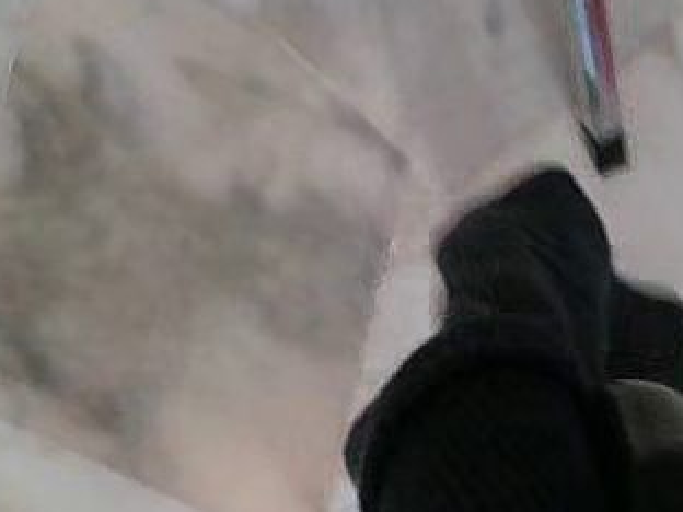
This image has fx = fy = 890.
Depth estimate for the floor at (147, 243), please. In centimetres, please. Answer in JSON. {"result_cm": 67.1}
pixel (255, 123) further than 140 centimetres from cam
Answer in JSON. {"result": false}
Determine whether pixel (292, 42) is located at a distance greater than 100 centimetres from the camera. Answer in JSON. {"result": false}
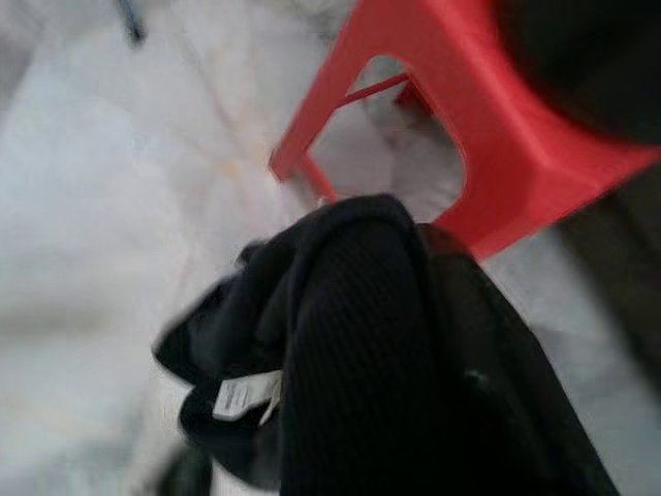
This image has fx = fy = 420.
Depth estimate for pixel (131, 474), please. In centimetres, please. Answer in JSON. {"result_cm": 58.2}
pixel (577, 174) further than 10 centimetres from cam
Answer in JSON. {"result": true}
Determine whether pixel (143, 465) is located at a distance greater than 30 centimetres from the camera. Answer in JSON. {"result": true}
